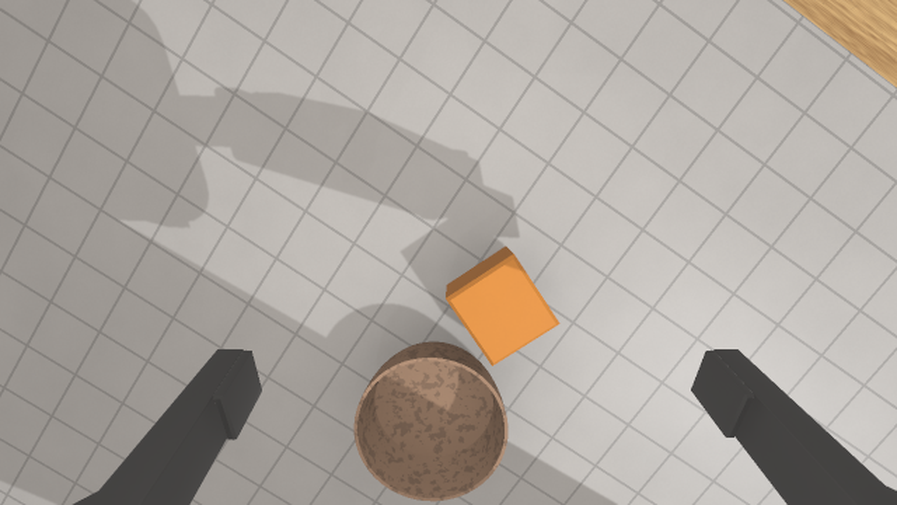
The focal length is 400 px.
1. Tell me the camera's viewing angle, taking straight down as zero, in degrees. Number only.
8
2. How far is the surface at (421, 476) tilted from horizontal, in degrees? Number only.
85
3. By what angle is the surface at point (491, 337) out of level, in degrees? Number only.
0
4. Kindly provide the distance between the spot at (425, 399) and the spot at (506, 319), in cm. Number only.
5
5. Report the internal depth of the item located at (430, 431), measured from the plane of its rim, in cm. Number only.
2
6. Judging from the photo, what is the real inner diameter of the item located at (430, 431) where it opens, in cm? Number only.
5
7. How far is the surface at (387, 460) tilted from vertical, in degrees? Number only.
5
